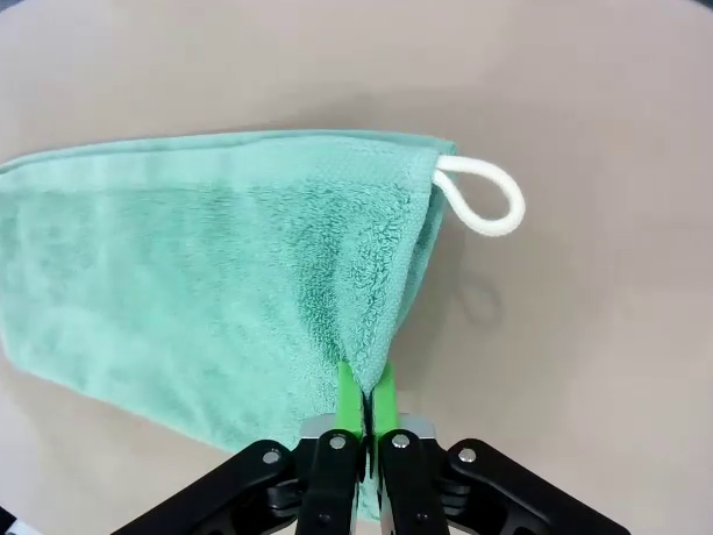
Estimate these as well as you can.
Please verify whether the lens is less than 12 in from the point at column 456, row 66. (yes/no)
Yes
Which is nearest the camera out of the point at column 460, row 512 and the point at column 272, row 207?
The point at column 460, row 512
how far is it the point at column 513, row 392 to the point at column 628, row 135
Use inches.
6.1 in
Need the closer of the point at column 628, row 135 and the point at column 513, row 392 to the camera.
The point at column 628, row 135
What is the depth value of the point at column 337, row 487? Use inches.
3.4 in
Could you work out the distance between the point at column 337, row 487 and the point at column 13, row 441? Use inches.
18.0 in
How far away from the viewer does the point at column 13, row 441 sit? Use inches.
12.6 in
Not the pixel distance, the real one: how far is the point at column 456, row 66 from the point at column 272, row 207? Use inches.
4.4 in
